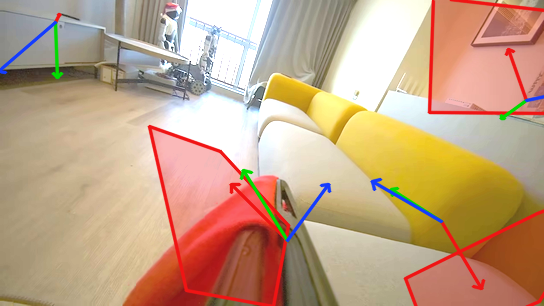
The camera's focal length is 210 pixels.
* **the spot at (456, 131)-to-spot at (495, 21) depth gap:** 25 cm
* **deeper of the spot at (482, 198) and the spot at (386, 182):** the spot at (386, 182)
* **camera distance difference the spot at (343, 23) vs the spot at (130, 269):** 301 cm
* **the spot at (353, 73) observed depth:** 267 cm
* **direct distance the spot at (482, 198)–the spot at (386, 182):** 38 cm
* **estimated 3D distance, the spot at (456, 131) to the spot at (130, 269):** 157 cm
